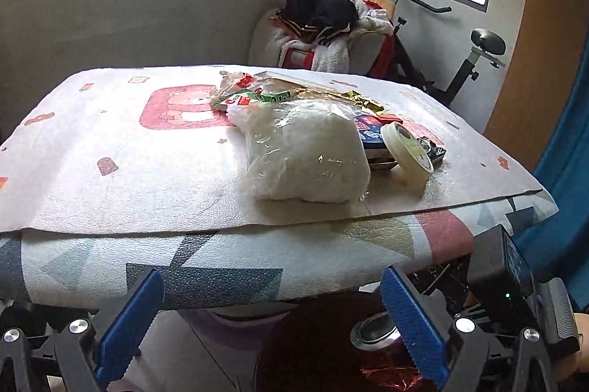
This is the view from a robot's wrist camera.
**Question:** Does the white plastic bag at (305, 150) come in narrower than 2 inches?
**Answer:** No.

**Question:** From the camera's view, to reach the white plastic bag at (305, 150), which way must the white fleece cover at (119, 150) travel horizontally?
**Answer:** right

